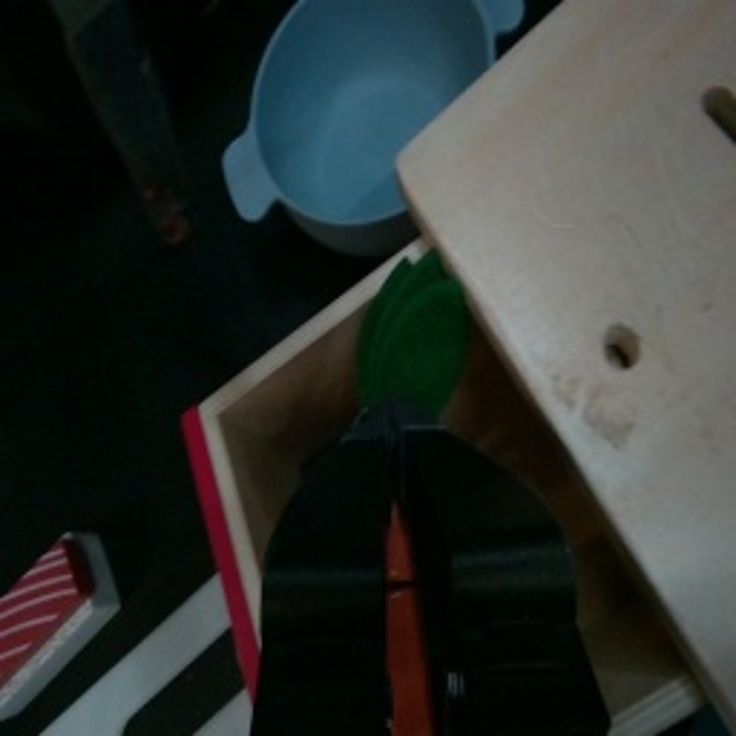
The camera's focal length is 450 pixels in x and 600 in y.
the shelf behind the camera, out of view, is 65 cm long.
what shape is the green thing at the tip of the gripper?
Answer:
it's shaped like a leaf, rounded with layered, overlapping parts.
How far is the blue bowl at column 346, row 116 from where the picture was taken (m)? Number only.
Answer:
0.264
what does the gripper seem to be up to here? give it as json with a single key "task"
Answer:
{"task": "picking up or placing a green leaf-shaped object in an open drawer"}
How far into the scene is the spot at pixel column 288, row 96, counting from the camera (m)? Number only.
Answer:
0.245
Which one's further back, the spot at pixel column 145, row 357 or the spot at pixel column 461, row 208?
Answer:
spot at pixel column 145, row 357
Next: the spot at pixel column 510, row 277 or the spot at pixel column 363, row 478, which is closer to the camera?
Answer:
spot at pixel column 363, row 478
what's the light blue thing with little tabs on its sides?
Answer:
a bowl or toy pot
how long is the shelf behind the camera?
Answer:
65 cm
